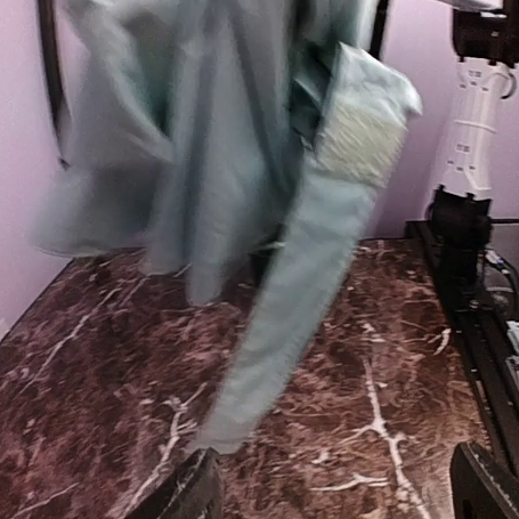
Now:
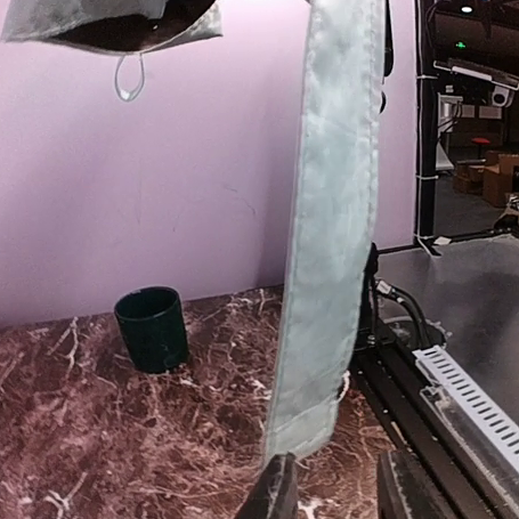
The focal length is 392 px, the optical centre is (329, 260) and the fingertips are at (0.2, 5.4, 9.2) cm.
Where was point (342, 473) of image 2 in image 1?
[427, 416]
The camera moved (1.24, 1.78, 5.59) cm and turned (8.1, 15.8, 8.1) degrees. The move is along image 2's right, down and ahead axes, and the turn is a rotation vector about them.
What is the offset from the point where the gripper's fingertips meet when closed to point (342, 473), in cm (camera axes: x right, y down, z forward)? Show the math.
Match in image 1: (427, 416)
Lens distortion: too large to triangulate
Estimated depth ≈ 32.1 cm
Right of the camera ≈ 1.2 cm
Down from the camera ≈ 19.5 cm
From the fingertips = (right, down, depth) − fingertips = (1.2, 19.5, 32.1) − (0.2, 5.4, 9.2) = (1.0, 14.1, 22.9) cm
Between the fingers? no
